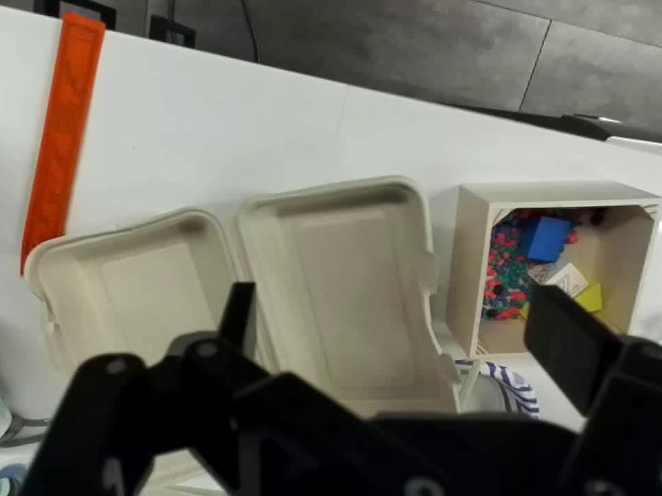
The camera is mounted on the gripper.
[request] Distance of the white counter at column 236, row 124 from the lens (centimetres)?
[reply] 39.8 cm
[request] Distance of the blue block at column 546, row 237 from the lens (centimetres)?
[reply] 43.0 cm
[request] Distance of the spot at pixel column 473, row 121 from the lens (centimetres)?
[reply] 41.5 cm
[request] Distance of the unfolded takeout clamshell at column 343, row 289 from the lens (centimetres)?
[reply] 41.2 cm
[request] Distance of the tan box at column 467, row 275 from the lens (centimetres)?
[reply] 42.0 cm
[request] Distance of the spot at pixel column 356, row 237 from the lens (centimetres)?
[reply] 39.4 cm
